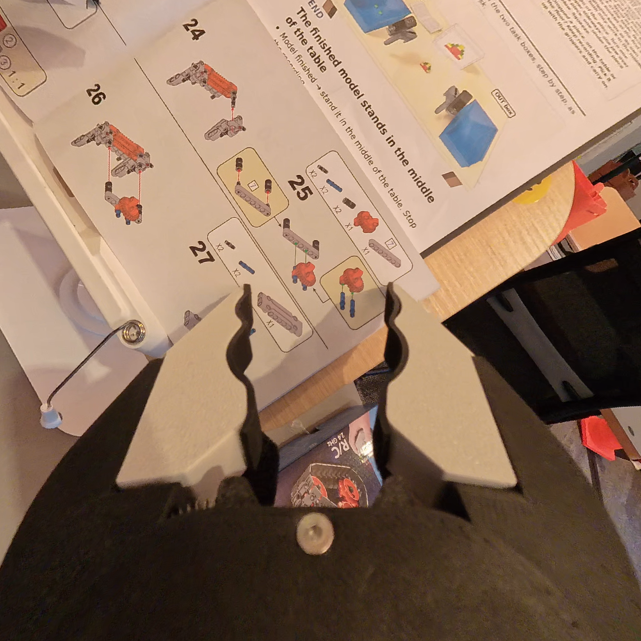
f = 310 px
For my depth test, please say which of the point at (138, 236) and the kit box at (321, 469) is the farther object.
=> the kit box at (321, 469)
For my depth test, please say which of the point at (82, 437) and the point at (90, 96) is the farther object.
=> the point at (90, 96)
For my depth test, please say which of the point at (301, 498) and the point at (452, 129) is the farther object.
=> the point at (301, 498)
